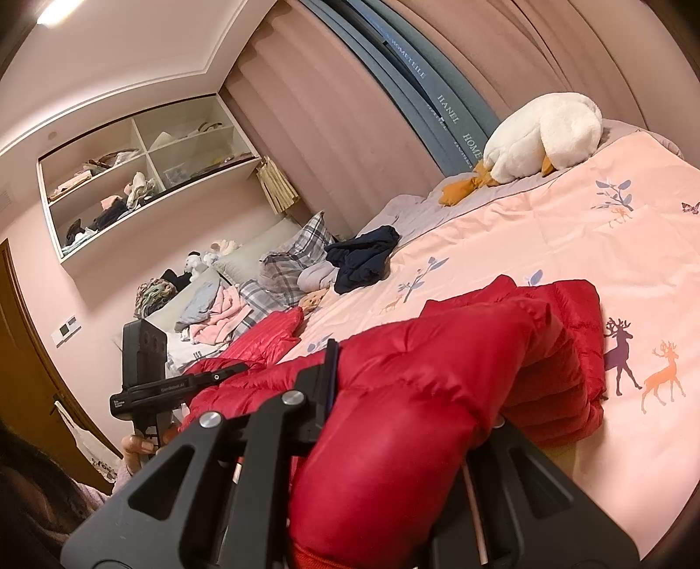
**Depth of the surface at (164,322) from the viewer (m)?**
1.12 m

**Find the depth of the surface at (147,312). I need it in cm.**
119 cm

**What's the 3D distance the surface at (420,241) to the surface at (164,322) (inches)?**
50 in

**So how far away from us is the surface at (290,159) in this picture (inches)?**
73 in

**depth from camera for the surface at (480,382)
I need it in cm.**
6 cm

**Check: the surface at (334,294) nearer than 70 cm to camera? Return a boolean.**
false

